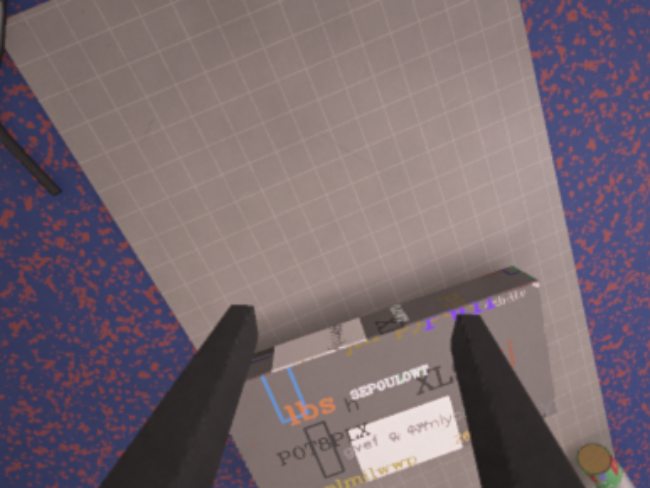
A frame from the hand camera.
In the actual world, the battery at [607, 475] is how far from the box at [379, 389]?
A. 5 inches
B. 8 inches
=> B
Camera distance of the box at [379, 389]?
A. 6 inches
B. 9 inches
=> B
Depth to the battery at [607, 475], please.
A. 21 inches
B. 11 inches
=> B
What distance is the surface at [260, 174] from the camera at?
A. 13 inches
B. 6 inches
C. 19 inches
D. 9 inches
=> D
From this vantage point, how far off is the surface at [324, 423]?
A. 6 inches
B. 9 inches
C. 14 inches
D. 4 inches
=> B
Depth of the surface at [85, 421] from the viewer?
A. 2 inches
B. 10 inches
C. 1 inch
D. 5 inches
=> B
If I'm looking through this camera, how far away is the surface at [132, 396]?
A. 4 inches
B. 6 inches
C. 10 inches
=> C
